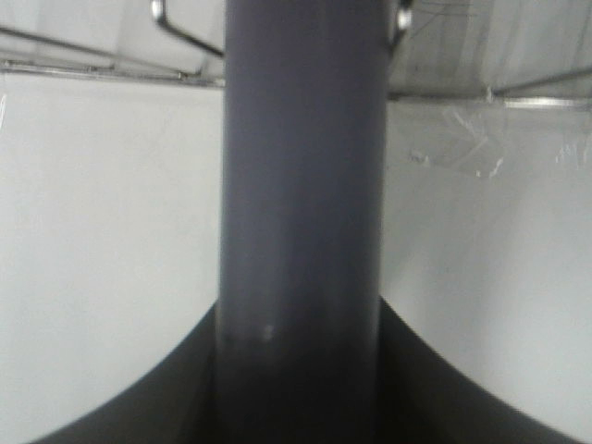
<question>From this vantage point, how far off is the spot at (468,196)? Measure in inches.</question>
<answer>approx. 7.1 in</answer>
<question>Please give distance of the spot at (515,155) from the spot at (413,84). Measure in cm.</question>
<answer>approx. 4.7 cm</answer>
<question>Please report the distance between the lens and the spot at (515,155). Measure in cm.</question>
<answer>approx. 17.5 cm</answer>
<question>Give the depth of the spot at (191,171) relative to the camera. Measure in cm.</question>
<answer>approx. 20.0 cm</answer>
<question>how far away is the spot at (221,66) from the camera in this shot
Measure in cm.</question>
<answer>approx. 18.6 cm</answer>
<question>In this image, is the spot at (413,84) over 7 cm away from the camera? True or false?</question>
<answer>true</answer>
